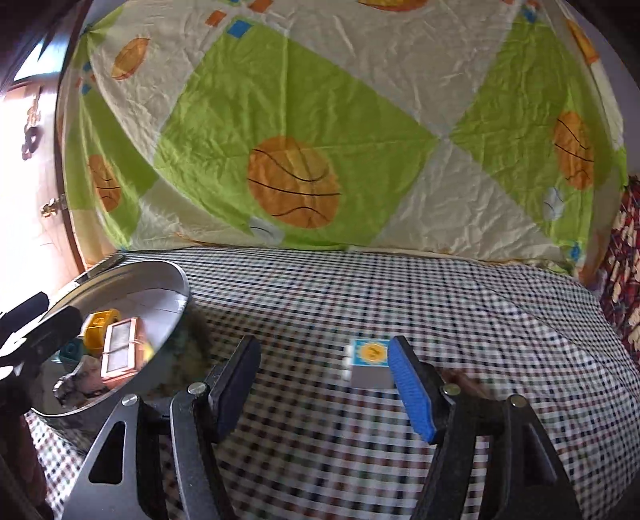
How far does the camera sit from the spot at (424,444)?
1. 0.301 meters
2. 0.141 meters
2.
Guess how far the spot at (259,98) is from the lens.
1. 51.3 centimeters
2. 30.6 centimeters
2.
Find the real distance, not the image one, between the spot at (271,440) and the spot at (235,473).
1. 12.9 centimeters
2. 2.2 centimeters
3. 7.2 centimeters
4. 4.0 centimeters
4.
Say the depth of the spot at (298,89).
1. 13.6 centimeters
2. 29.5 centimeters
2.
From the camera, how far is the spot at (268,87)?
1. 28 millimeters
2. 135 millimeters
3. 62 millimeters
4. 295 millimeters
4.
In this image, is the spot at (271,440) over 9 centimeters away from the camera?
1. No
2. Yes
2.
